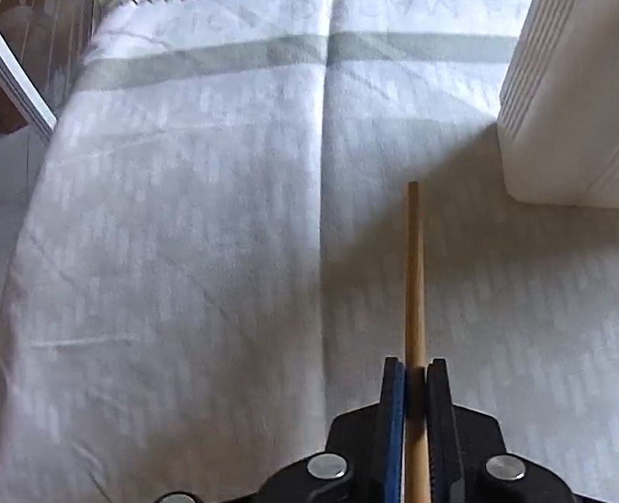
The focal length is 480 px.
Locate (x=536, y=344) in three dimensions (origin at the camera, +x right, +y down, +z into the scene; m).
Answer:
(0.087, 0.036, 0.168)

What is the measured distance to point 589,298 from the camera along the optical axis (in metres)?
0.172

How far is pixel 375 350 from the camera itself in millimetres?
174

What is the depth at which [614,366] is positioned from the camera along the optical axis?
0.160 metres

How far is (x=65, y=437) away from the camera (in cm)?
17.1

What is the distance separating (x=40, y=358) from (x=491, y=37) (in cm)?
27.6

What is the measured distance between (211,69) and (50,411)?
18.0cm

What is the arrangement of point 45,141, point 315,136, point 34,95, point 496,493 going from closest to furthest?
point 496,493 < point 315,136 < point 34,95 < point 45,141

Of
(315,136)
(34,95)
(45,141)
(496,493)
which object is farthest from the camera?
(45,141)

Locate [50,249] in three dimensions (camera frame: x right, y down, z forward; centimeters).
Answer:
(-12.4, -0.1, 20.4)

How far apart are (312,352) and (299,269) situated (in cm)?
3.3

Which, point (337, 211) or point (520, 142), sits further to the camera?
point (337, 211)

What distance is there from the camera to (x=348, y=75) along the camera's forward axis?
0.739 ft

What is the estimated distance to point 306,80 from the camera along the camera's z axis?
0.743 feet

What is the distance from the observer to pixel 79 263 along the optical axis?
7.86 inches

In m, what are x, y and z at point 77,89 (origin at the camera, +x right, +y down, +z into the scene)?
(-0.137, -0.090, 0.240)

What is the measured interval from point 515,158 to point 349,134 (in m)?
0.076

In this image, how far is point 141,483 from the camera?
0.162 metres

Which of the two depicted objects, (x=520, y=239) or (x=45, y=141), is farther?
(x=45, y=141)

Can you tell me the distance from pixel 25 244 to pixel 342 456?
0.646 feet

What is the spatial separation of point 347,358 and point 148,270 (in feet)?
0.298

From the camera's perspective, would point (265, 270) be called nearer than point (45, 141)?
Yes

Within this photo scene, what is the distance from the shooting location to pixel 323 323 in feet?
0.590
